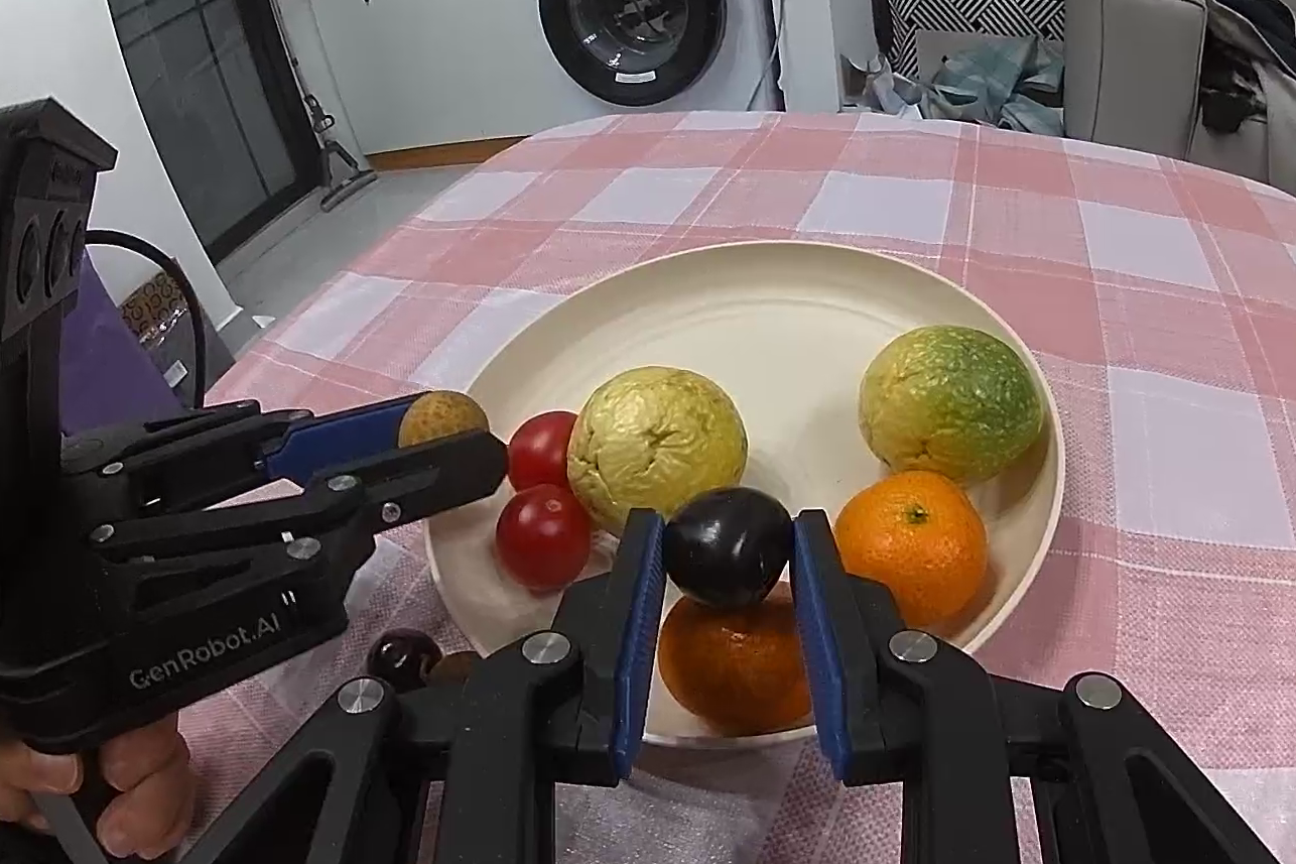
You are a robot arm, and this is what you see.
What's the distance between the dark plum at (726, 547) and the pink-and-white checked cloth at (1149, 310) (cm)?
About 23.3 cm apart.
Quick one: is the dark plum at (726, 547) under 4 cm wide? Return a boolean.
True
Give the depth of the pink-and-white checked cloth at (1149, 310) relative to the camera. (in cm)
Approximately 23.0 cm.
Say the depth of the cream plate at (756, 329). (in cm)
It's about 24.7 cm away.
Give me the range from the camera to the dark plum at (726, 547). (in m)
It's roughly 0.113 m from the lens.
